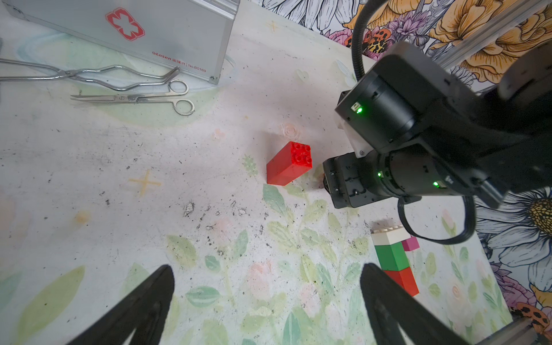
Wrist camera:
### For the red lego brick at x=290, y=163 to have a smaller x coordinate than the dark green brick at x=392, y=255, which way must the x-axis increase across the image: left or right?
Right

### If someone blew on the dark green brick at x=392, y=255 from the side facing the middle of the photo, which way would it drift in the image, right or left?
Right

